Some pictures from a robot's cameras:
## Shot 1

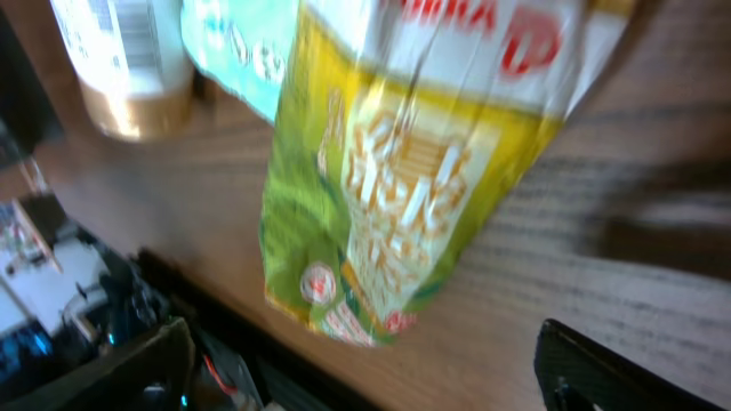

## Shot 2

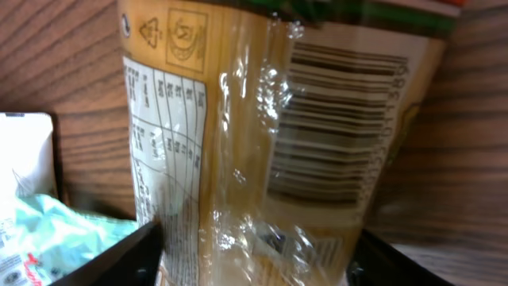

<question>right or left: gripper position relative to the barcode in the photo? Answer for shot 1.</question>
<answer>right</answer>
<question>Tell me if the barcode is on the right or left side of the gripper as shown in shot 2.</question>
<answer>right</answer>
